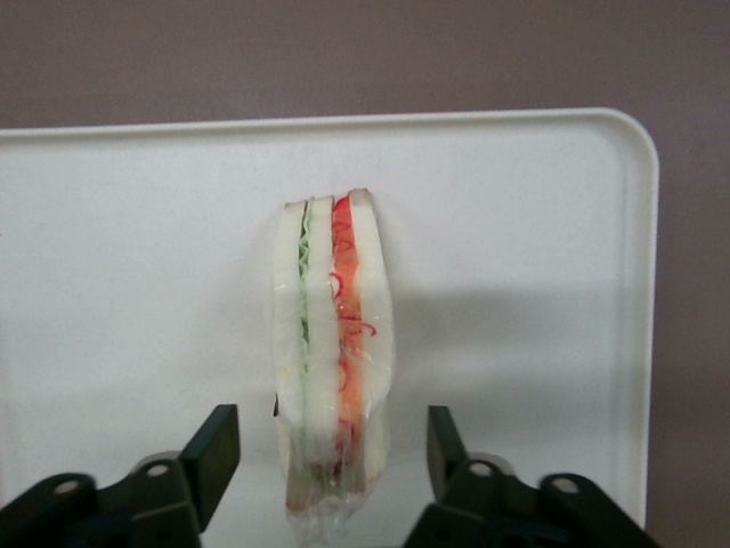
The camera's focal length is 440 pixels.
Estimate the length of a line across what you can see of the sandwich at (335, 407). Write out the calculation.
Actual size ≈ 14.9 cm
Edges: (327, 197), (341, 525)
Size in the image = √((341 - 327)² + (525 - 197)²) = 328 px
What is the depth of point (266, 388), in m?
0.248
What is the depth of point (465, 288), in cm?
24.4
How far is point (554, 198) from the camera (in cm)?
24.0
